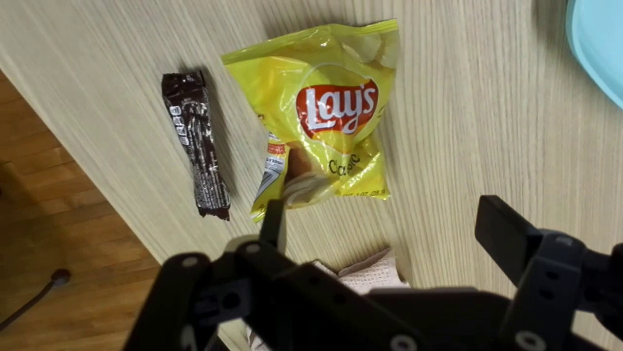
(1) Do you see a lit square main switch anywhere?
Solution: No
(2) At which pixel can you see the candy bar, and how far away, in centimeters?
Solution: [196, 146], 30 centimetres
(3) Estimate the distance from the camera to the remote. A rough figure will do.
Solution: No remote in this image
